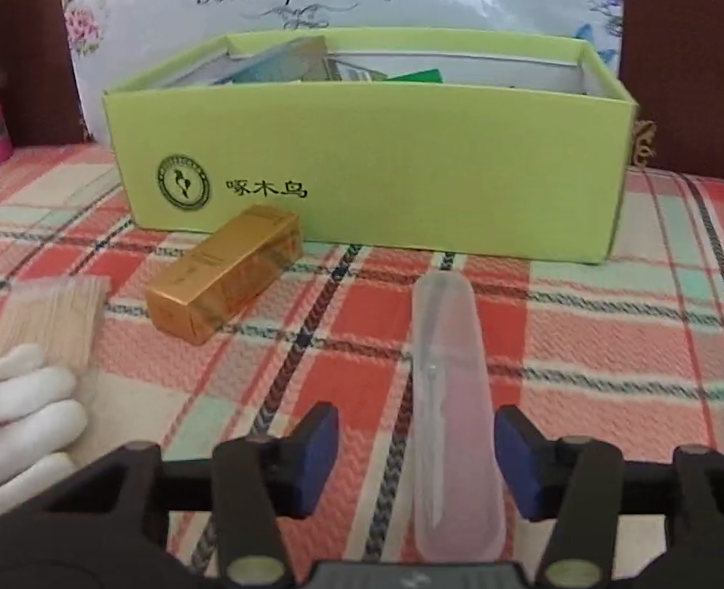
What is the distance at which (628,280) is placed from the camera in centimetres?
25.0

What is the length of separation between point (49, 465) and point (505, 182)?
226 millimetres

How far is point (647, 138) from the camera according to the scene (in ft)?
1.175

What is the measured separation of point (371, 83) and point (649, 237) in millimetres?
179

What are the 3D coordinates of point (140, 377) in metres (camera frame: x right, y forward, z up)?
(-0.095, 0.216, -0.035)

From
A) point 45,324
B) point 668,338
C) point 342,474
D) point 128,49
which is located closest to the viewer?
point 342,474

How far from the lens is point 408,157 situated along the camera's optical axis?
247mm

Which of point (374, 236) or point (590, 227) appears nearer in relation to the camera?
point (590, 227)

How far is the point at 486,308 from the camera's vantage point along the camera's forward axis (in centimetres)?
23.9

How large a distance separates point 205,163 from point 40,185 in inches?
8.94

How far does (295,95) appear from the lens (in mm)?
241

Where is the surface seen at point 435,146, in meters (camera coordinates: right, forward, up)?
(0.033, 0.241, 0.068)

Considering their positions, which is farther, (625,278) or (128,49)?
(128,49)

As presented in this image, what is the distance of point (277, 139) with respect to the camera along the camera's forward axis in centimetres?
25.7

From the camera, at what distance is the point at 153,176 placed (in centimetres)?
28.9

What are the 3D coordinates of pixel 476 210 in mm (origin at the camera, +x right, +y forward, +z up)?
(55, 257, 41)

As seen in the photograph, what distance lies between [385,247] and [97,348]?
0.155m

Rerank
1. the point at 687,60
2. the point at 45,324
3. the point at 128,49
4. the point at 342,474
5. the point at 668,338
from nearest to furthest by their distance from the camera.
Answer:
the point at 342,474, the point at 668,338, the point at 45,324, the point at 687,60, the point at 128,49

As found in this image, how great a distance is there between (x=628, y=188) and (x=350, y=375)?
236mm

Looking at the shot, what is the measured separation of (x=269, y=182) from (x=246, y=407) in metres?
0.125

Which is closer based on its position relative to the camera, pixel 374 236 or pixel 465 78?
pixel 374 236

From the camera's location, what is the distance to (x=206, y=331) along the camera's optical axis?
23.1 cm

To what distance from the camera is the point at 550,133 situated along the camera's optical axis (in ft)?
0.729
